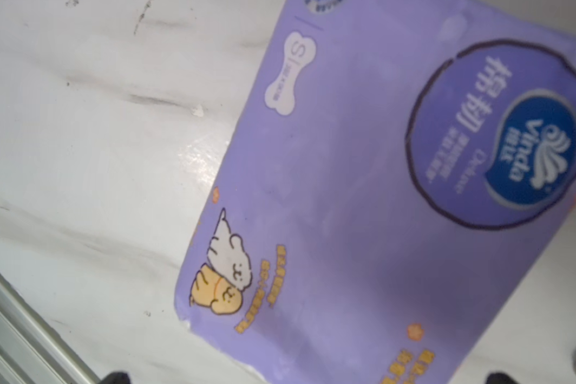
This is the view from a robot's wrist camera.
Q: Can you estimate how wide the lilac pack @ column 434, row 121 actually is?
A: 9.3 cm
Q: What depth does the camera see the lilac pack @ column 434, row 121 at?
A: 9.9 cm
